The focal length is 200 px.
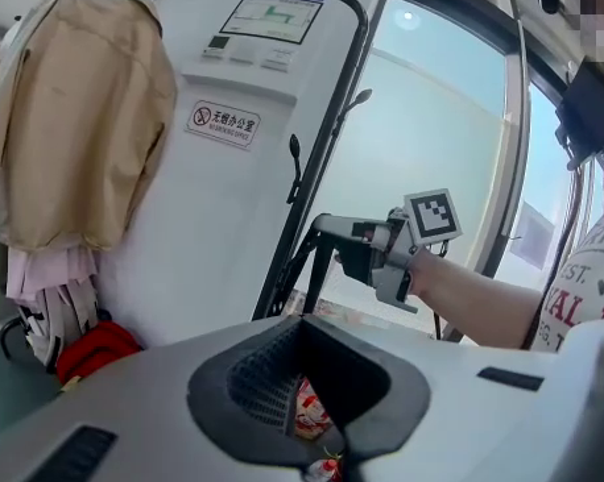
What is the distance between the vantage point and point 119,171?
17.46 inches

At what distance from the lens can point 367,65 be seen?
2.451 feet

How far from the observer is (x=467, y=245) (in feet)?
2.879

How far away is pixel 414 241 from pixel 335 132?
22.6 centimetres

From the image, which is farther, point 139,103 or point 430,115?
point 430,115

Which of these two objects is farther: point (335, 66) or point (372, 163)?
point (372, 163)

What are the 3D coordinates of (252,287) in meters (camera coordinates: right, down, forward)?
(-0.150, 0.145, 0.596)

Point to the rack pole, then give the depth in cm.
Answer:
(330, 125), 30.7 cm

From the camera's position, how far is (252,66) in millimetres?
458

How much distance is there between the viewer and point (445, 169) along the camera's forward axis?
32.21 inches

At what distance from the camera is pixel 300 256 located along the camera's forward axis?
1.123ft

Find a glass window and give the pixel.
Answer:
(431, 120)

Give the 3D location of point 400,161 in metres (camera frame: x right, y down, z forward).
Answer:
(0.461, -0.365, 0.827)

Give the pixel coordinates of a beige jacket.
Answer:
(75, 133)

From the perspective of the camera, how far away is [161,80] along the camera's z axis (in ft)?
1.443

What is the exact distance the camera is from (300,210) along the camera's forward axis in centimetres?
33.6

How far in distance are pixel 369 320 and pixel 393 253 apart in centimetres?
91.1

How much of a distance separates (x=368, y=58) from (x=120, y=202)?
4.098 feet

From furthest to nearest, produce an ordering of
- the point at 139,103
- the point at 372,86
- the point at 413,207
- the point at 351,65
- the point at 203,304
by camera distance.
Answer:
1. the point at 372,86
2. the point at 203,304
3. the point at 139,103
4. the point at 351,65
5. the point at 413,207

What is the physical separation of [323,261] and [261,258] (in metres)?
0.316
